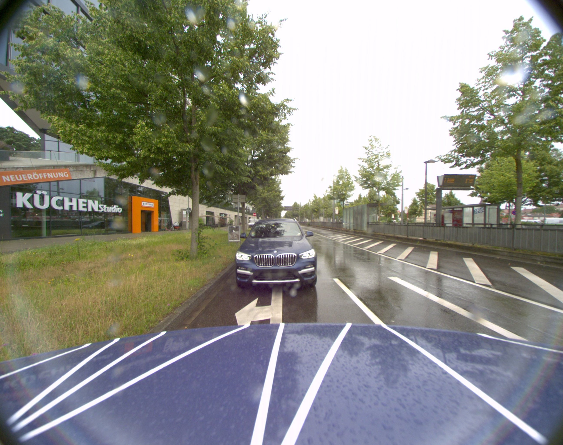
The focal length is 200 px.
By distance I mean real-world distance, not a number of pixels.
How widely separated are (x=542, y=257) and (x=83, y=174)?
1066 inches

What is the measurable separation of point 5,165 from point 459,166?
26.5m

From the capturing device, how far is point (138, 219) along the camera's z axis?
71.7 ft

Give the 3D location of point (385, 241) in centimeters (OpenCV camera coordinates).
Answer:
(724, 122, 1390)

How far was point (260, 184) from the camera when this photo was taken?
53.5 ft

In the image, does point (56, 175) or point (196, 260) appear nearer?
point (196, 260)

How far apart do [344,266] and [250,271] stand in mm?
4410

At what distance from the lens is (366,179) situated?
1627cm

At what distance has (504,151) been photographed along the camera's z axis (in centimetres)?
650

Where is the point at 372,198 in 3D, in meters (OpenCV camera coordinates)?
(29.91, -8.77, 65.82)

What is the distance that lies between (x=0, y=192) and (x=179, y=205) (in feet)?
64.9

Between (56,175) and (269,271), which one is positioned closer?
(269,271)

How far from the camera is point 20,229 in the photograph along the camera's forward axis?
17.2 m

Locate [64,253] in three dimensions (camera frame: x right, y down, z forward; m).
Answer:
(-8.42, 1.13, 7.63)

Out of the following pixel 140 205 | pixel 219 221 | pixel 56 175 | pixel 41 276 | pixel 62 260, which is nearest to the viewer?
pixel 41 276

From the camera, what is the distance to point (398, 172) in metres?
17.1

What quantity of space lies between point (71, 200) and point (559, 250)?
86.1 feet

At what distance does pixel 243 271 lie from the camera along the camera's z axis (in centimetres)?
399

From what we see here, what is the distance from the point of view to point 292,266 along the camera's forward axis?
402cm

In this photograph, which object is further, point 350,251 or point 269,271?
point 350,251

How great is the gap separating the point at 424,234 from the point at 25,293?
49.3ft

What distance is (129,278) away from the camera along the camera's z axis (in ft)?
16.1

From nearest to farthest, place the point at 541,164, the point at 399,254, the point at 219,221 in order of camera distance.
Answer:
the point at 399,254
the point at 541,164
the point at 219,221
